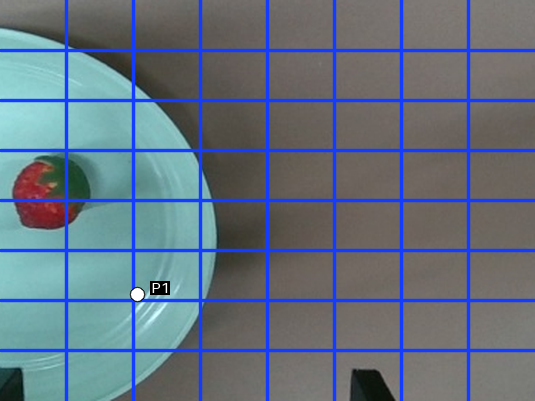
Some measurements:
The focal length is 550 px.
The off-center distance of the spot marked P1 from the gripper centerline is 3 cm to the left.
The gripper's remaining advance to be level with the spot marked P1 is 12 cm.
